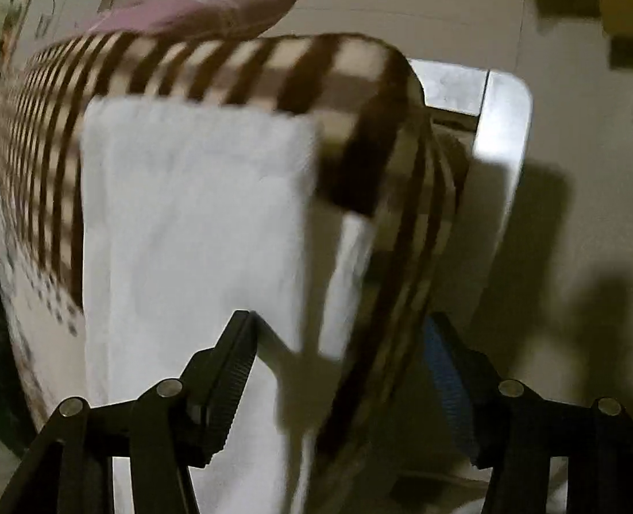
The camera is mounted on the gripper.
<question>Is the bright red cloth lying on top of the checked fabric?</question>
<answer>There is a cloth on top of the checked fabric, but it is white, not red.</answer>
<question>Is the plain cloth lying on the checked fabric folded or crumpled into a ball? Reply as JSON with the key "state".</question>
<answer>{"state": "folded"}</answer>
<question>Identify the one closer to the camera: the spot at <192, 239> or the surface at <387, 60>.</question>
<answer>the surface at <387, 60></answer>
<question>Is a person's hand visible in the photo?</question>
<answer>No, there is no person's hand in view.</answer>
